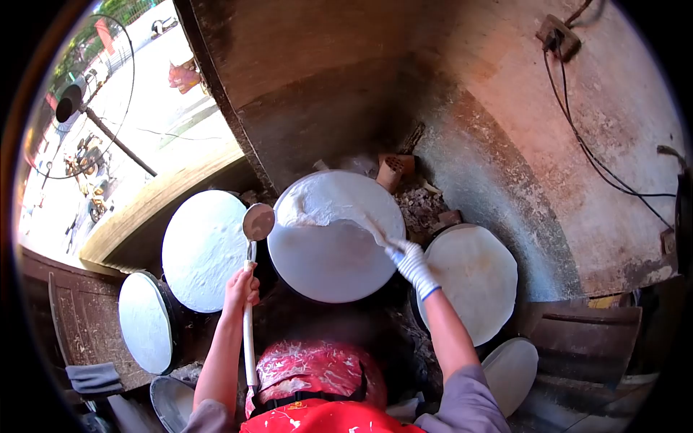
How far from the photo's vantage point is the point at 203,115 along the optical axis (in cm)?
225.3

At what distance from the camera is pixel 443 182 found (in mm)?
953

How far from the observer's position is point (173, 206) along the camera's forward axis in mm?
955

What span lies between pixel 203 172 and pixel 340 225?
873mm

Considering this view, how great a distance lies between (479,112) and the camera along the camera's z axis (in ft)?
1.859

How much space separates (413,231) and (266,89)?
2.485 feet

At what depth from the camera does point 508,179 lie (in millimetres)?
602

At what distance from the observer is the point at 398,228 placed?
598 millimetres

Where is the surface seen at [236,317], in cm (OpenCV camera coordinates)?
(-23.2, 18.3, 35.9)

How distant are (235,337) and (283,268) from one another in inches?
9.38

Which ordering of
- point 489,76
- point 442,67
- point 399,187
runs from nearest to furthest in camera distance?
1. point 489,76
2. point 442,67
3. point 399,187

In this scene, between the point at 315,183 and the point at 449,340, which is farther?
the point at 315,183

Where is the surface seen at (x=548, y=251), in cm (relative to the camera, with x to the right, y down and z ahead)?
(66.2, 9.5, 53.9)

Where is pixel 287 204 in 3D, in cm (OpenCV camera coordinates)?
(-18.5, -5.3, 58.4)

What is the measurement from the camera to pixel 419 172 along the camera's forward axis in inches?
41.37

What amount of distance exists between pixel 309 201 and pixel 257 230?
0.165 meters

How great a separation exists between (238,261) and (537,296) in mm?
1088

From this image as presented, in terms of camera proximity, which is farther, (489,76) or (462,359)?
(489,76)

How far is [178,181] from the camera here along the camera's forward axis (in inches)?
33.05

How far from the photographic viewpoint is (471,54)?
44.7cm

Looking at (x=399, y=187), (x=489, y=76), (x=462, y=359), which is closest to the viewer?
(x=462, y=359)

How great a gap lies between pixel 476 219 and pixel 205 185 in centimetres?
140.7

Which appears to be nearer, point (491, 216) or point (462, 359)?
point (462, 359)
